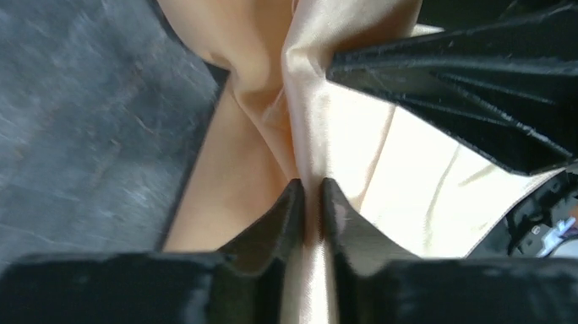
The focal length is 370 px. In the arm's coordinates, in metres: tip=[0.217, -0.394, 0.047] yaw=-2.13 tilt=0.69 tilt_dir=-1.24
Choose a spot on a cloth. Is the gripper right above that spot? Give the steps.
Cloth: at (272, 1)
Where the gripper would land: (286, 163)
Error right in the picture ≈ 0.000 m
Error up in the picture ≈ 0.070 m
Picture right, in the arm's axes = (cos(yaw), sin(yaw)) = (cos(-2.13), sin(-2.13)) = (-0.531, -0.848)
Picture up, in the arm's axes = (-sin(yaw), cos(yaw)) = (0.848, -0.531)
Move = error right × picture right + error up × picture up = 0.000 × (-0.531, -0.848) + 0.070 × (0.848, -0.531) = (0.059, -0.037) m
New position = tip + move = (0.217, -0.394) + (0.059, -0.037) = (0.276, -0.431) m
Length of the move = √(0.059² + (-0.037)²) = 0.070 m
Lined up (within 0.02 m)? 0.070 ≥ 0.02, so no
